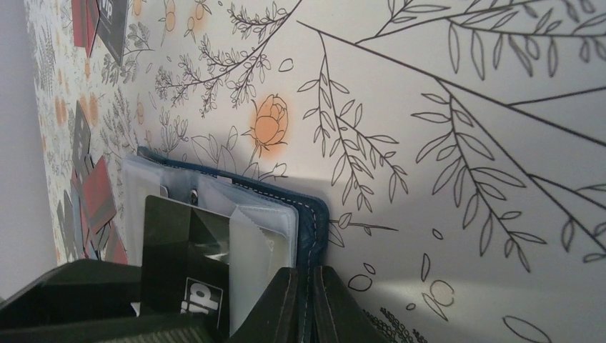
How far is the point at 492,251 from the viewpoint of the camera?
0.063 m

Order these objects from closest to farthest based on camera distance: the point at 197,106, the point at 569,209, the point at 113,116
1. the point at 569,209
2. the point at 197,106
3. the point at 113,116

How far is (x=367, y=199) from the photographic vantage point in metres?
0.083

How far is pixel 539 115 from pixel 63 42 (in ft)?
1.432

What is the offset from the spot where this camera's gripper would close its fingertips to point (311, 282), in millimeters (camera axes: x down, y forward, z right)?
(-1, -2, 0)

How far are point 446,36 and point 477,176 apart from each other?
0.030m

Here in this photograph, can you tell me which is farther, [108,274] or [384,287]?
[108,274]

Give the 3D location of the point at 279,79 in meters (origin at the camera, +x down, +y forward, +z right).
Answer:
(-0.031, 0.102, -0.008)

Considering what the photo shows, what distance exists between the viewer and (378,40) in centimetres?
7.6

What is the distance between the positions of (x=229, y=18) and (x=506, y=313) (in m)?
0.126

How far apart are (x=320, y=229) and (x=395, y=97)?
4.4cm

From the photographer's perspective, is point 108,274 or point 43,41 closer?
point 108,274

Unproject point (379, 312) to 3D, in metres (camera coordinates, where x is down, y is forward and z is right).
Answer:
(0.038, 0.084, 0.021)

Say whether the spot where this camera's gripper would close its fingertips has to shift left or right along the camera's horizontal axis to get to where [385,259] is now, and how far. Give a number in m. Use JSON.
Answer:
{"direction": "right", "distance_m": 0.020}

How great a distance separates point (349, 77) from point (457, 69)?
2.8cm

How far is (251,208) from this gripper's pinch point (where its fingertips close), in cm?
3.3

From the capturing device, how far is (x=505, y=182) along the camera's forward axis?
0.198ft

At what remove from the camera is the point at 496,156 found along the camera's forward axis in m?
0.061

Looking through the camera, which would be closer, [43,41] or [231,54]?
[231,54]

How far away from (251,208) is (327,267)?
3.5cm

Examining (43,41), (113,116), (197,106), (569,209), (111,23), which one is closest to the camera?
(569,209)

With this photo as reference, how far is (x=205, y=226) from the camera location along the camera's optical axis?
116 mm

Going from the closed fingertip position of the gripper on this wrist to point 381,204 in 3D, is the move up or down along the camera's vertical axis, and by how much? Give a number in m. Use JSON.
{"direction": "up", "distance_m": 0.026}

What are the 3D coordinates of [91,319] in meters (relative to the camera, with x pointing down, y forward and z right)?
(0.063, 0.132, -0.093)

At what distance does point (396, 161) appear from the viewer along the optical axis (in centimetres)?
7.6

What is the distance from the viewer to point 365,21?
78 mm

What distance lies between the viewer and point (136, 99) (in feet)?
0.647
